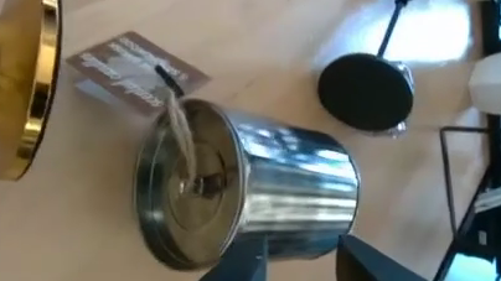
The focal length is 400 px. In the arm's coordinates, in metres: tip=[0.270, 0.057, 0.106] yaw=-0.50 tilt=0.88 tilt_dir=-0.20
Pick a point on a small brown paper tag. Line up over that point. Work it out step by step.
Small brown paper tag: pixel (127, 66)
Spot straight below the gripper: (92, 205)
Offset right in the picture ≈ 0.019 m
Offset up in the picture ≈ 0.065 m
Picture right, in the arm's axes = (cos(yaw), sin(yaw)) = (cos(-0.50), sin(-0.50)) = (0.878, -0.479)
Picture up, in the arm's axes = (-sin(yaw), cos(yaw)) = (0.479, 0.878)
Move = offset right × picture right + offset up × picture up = 0.019 × (0.878, -0.479) + 0.065 × (0.479, 0.878) = (0.048, 0.048) m
New position = tip + move = (0.270, 0.057) + (0.048, 0.048) = (0.318, 0.105) m
Distance to move = √(0.048² + 0.048²) = 0.068 m
Lined up already (within 0.02 m)? 0.068 ≥ 0.02, so no
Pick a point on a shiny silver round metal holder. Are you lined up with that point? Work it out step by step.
Shiny silver round metal holder: pixel (239, 187)
Spot straight below the gripper: (92, 205)
Offset right in the picture ≈ 0.022 m
Offset up in the picture ≈ 0.012 m
Picture right, in the arm's axes = (cos(yaw), sin(yaw)) = (cos(-0.50), sin(-0.50)) = (0.878, -0.479)
Picture up, in the arm's axes = (-sin(yaw), cos(yaw)) = (0.479, 0.878)
Move = offset right × picture right + offset up × picture up = 0.022 × (0.878, -0.479) + 0.012 × (0.479, 0.878) = (0.025, 0.000) m
New position = tip + move = (0.270, 0.057) + (0.025, 0.000) = (0.295, 0.057) m
Distance to move = √(0.025² + 0.000²) = 0.025 m
Lined up (within 0.02 m)? 0.025 ≥ 0.02, so no
